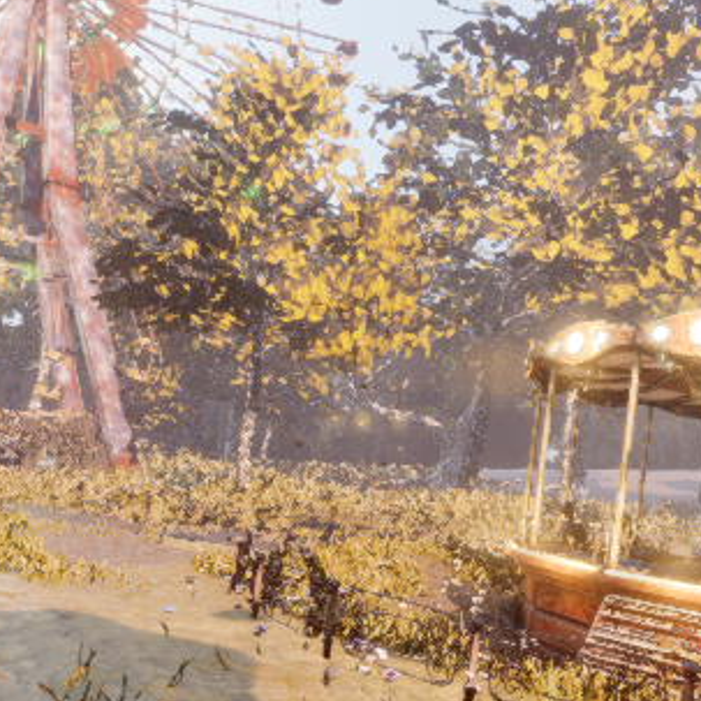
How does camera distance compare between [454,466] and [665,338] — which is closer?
[665,338]

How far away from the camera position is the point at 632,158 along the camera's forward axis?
6399 centimetres

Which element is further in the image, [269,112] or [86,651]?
[269,112]

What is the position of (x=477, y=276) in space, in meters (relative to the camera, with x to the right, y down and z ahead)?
(8.15, -4.54, 51.72)

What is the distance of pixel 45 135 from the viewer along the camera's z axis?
39.3 meters

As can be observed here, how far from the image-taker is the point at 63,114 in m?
39.2

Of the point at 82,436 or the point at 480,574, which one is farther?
the point at 82,436

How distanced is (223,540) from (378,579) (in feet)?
32.2

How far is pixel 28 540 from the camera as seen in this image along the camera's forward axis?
43.1 feet

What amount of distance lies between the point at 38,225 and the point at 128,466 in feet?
52.1

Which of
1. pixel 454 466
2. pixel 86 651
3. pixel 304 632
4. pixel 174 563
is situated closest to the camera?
pixel 86 651

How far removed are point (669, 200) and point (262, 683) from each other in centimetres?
3721

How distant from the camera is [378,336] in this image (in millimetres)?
33622

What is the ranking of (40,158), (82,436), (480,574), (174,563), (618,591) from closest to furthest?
(618,591), (174,563), (480,574), (82,436), (40,158)

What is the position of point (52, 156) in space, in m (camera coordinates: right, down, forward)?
(-15.68, -9.90, 38.55)

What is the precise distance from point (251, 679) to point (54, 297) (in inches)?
1588

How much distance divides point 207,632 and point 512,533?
24807 millimetres

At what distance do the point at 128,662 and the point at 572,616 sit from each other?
7.32 m

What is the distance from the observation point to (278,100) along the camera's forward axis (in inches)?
1267

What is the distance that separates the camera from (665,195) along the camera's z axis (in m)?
39.5

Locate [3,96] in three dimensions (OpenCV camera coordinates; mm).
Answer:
(-17647, -12617, 37479)

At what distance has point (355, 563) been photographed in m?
16.5

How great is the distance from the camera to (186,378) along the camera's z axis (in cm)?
6899
